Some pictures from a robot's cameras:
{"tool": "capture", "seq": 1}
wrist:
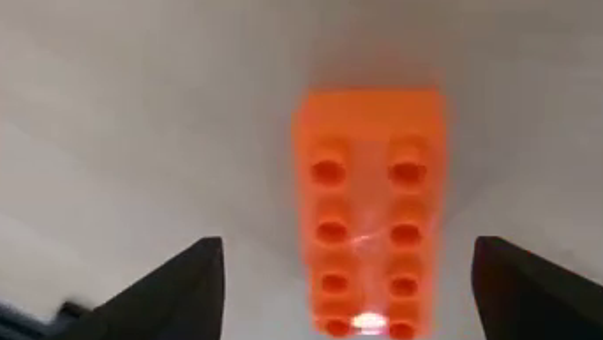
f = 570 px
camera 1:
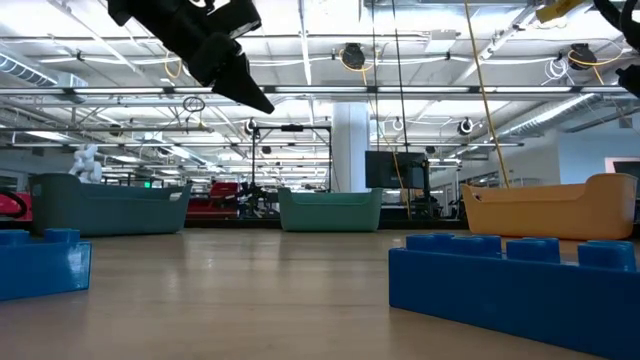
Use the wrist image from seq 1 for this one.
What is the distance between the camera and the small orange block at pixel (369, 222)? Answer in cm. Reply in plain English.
About 13.7 cm from the camera.
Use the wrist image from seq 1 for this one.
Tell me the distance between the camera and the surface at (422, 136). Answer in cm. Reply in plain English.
I'd say 12.2 cm.
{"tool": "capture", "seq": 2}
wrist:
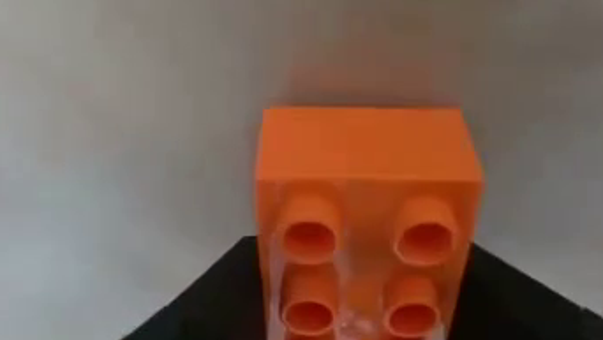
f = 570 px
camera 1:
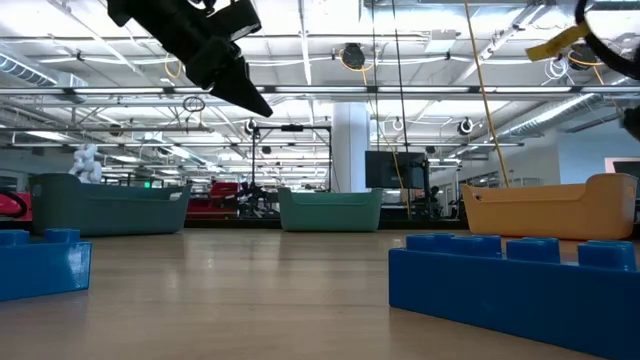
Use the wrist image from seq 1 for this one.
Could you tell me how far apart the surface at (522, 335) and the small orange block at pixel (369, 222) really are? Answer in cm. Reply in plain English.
Best guess: 5.4 cm.
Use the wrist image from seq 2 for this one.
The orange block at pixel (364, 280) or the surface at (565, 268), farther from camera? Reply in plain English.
Probably the surface at (565, 268).
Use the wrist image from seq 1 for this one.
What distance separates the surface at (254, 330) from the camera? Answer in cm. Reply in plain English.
Looks like 20.6 cm.
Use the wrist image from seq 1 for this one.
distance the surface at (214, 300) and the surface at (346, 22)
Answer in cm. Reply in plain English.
About 7.0 cm apart.
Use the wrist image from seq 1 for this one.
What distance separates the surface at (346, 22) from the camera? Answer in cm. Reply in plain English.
I'd say 12.9 cm.
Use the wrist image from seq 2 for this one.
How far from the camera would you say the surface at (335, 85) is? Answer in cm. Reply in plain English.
Roughly 10.2 cm from the viewpoint.
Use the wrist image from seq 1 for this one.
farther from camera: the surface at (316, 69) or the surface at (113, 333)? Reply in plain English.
Probably the surface at (316, 69).
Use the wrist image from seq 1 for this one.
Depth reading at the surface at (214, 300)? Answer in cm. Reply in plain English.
Maybe 9.5 cm.
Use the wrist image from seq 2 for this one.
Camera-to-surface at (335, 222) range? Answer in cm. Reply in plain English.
Somewhere near 8.0 cm.
